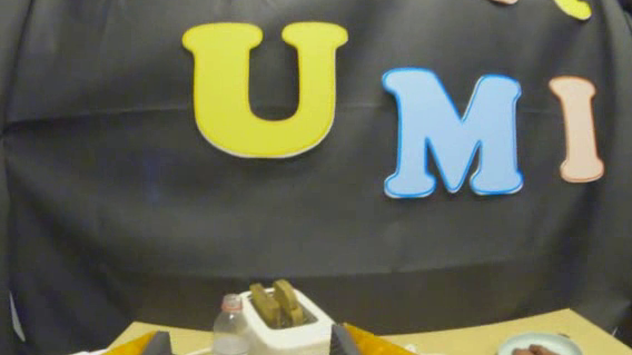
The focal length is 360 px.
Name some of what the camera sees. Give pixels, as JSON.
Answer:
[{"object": "water bottle", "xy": [230, 347]}, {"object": "white toaster", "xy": [288, 353]}]

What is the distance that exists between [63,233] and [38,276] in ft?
0.554

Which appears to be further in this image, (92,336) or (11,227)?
(92,336)

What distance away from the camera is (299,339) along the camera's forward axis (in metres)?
0.356

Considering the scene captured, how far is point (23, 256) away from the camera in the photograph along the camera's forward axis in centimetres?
57.6

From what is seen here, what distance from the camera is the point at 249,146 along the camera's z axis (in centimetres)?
60.5

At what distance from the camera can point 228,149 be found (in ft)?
1.967

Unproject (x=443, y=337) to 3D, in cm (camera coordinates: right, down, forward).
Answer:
(26.6, 35.2, 60.7)

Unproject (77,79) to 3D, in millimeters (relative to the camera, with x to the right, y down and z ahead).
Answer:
(-471, -230, 571)

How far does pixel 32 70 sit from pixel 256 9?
50.9 centimetres

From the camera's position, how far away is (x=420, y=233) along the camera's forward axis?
642mm

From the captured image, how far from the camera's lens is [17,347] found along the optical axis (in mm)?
504

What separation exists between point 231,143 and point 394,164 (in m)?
0.292

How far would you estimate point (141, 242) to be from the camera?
1.932ft

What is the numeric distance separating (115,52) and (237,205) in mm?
421

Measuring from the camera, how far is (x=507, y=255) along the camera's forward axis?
65.7cm
